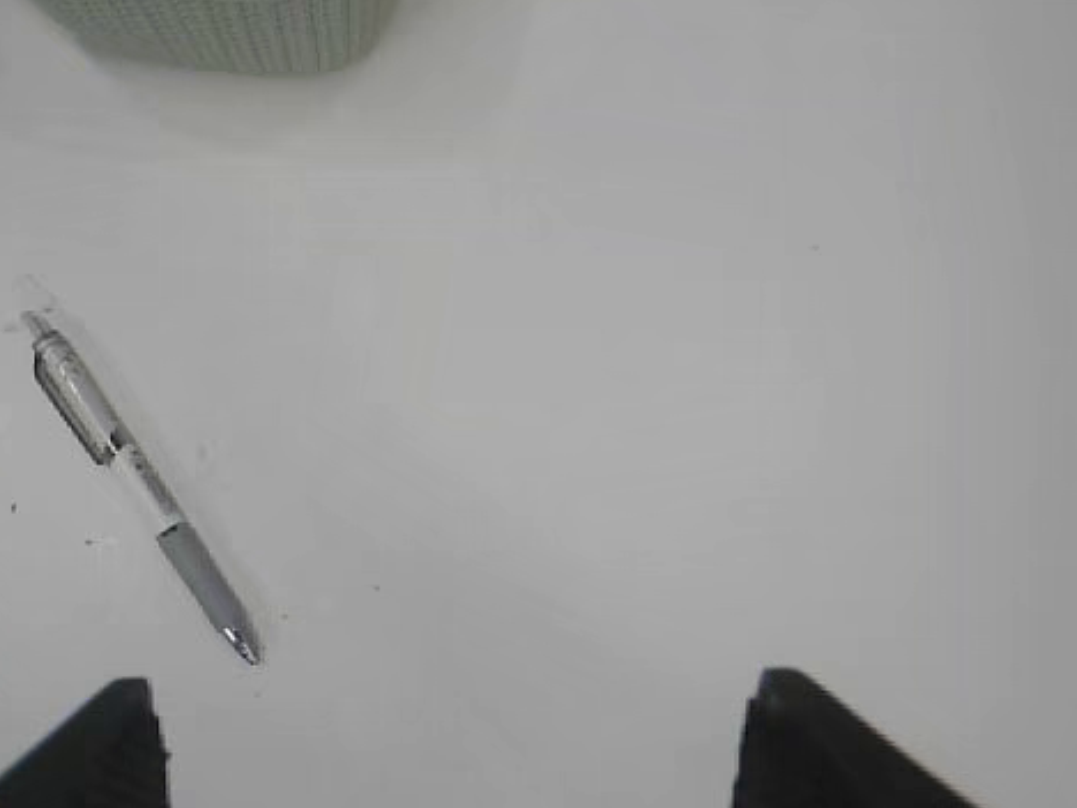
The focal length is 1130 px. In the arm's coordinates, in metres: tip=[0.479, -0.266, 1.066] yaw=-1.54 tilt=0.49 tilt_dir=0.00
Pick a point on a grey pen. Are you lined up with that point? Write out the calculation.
Grey pen: pixel (63, 374)
Going straight down, the gripper lands at: (418, 591)
Error right in the image ≈ -0.126 m
Error up in the image ≈ 0.077 m
Image right, in the arm's axes = (cos(yaw), sin(yaw)) = (cos(-1.54), sin(-1.54)) = (0.031, -1.000)
Image up, in the arm's axes = (-sin(yaw), cos(yaw)) = (1.000, 0.031)
Move = error right × image right + error up × image up = -0.126 × (0.031, -1.000) + 0.077 × (1.000, 0.031) = (0.073, 0.128) m
New position = tip + move = (0.479, -0.266) + (0.073, 0.128) = (0.552, -0.138) m
Length of the move = √(0.073² + 0.128²) = 0.147 m
Lined up (within 0.02 m)? 0.147 ≥ 0.02, so no
